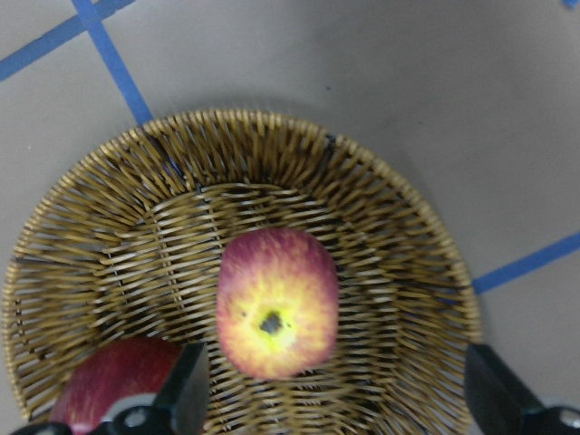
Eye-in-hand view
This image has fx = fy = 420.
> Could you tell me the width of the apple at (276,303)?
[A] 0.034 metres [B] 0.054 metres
B
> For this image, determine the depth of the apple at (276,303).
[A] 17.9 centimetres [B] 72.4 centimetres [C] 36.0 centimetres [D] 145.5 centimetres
A
